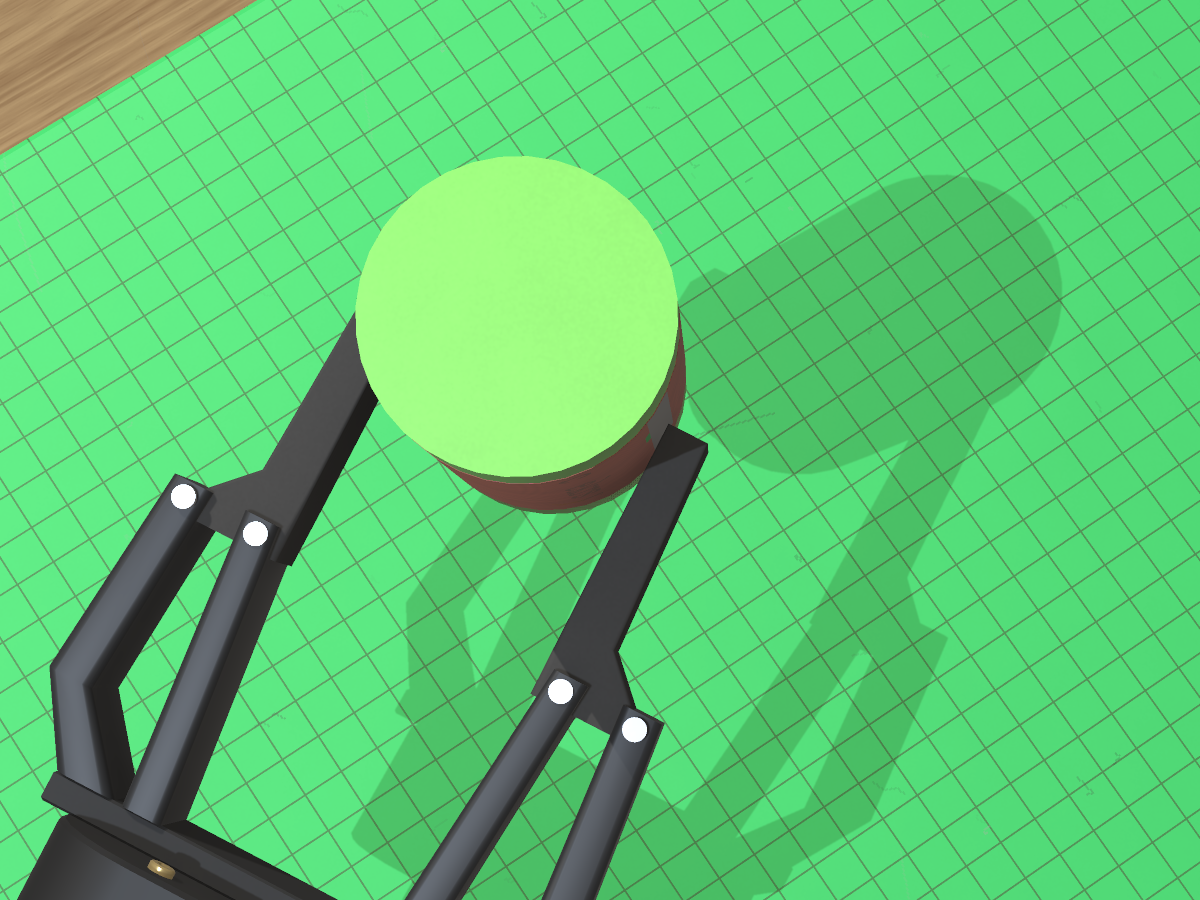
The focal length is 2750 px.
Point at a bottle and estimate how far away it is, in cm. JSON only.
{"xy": [525, 332], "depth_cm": 44.7}
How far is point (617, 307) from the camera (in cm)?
44.7
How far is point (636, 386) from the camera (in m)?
0.45
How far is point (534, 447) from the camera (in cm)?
44.5
